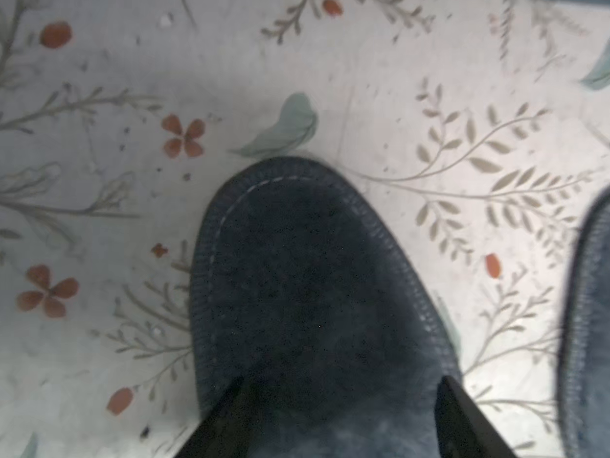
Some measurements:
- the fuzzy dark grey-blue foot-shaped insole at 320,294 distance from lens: 10 cm
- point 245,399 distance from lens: 9 cm
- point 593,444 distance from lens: 12 cm
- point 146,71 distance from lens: 9 cm
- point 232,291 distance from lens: 10 cm
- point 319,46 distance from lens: 10 cm
